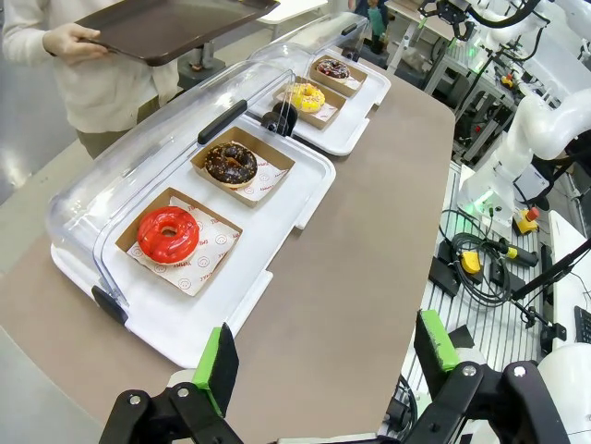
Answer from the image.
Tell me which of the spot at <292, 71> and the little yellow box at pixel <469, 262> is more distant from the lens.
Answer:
The little yellow box at pixel <469, 262>.
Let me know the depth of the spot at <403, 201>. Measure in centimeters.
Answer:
Around 67.6 centimeters.
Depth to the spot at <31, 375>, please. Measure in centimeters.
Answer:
Around 78.1 centimeters.
